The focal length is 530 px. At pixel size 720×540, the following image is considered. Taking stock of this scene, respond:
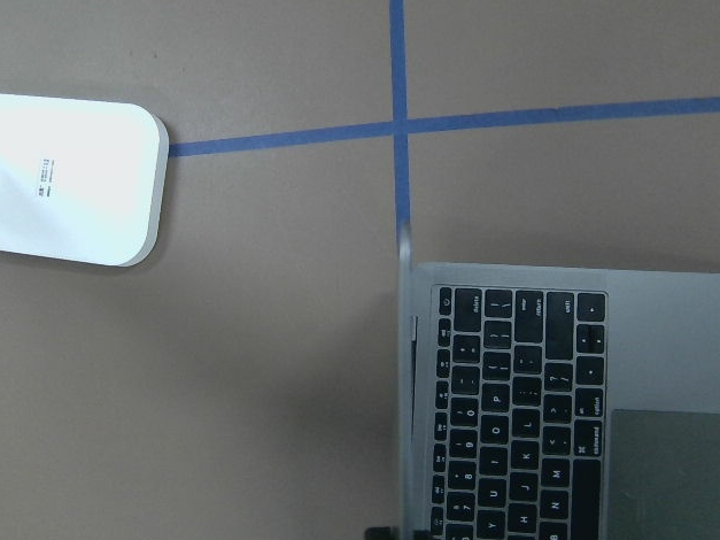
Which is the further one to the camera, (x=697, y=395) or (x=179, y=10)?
(x=179, y=10)

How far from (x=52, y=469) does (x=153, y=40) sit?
340 millimetres

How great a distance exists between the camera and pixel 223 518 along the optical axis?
383 millimetres

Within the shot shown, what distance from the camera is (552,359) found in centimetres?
33.9

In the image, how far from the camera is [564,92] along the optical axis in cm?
35.2

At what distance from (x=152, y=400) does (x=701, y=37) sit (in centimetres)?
45.0

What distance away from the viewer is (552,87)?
0.354m

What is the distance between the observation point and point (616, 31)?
34.8cm

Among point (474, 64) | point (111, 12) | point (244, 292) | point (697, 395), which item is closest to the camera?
point (697, 395)

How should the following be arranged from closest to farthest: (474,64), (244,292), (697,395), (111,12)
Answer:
(697,395), (474,64), (244,292), (111,12)

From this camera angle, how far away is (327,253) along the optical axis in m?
0.379

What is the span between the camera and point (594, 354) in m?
0.335

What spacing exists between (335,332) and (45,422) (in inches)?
9.55

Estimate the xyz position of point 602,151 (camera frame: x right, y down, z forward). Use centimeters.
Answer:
(15.8, -7.7, 34.6)

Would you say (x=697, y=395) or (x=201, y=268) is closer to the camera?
(x=697, y=395)

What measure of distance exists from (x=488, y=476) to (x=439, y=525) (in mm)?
46

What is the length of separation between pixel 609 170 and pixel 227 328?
0.928 feet

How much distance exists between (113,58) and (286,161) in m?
0.167

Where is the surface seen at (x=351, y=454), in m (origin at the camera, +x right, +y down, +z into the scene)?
(-0.006, 0.128, 0.369)

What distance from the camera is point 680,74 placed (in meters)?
0.339

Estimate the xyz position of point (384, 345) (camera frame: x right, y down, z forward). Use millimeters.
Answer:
(17, 52, 369)

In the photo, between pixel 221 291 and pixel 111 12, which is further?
pixel 111 12

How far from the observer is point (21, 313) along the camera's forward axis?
1.384 feet
